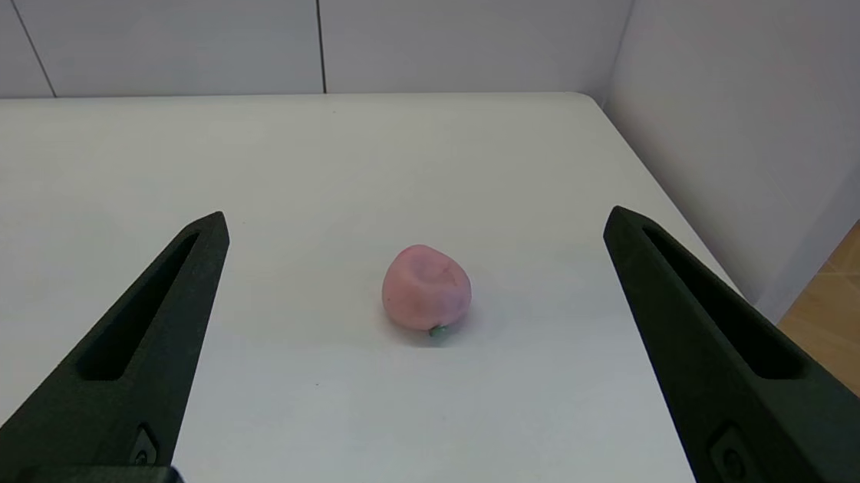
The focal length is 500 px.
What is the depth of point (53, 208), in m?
0.486
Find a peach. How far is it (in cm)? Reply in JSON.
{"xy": [425, 282], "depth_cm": 31.7}
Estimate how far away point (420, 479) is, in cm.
26.4
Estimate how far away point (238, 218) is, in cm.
46.2
